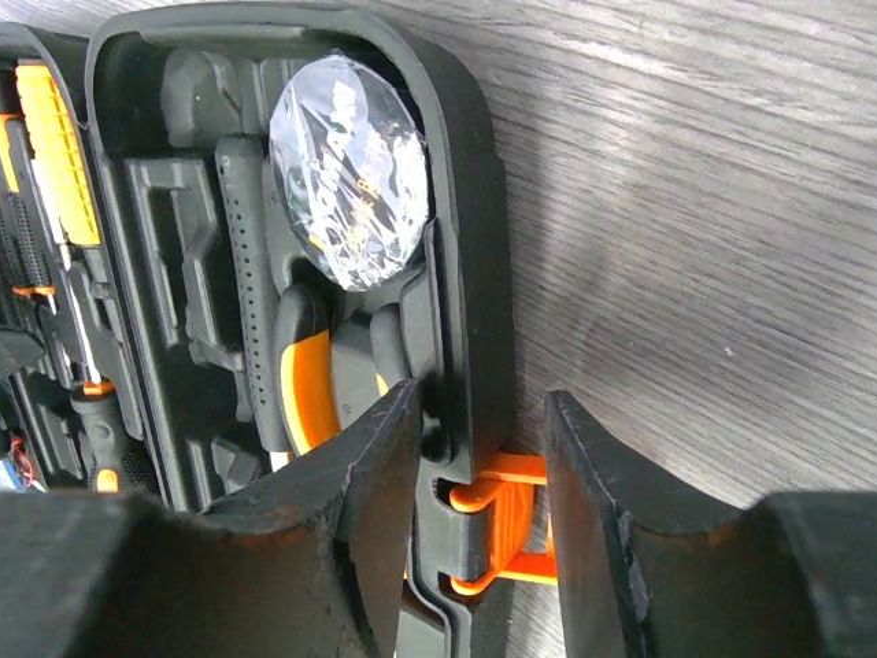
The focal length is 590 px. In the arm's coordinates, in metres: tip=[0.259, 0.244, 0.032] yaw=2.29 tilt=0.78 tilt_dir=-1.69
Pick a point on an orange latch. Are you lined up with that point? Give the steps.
Orange latch: pixel (509, 480)
Where the gripper would land if it went straight down: (481, 398)
Error right in the image ≈ 0.008 m
Error up in the image ≈ -0.021 m
Image right, in the arm's axes = (cos(yaw), sin(yaw)) = (cos(2.29), sin(2.29)) = (-0.659, 0.752)
Image up, in the arm's axes = (-sin(yaw), cos(yaw)) = (-0.752, -0.659)
Move = error right × image right + error up × image up = 0.008 × (-0.659, 0.752) + (-0.021) × (-0.752, -0.659) = (0.011, 0.020) m
New position = tip + move = (0.259, 0.244) + (0.011, 0.020) = (0.270, 0.264) m
Length of the move = √(0.011² + 0.020²) = 0.023 m
Lined up (within 0.02 m)? 0.023 ≥ 0.02, so no
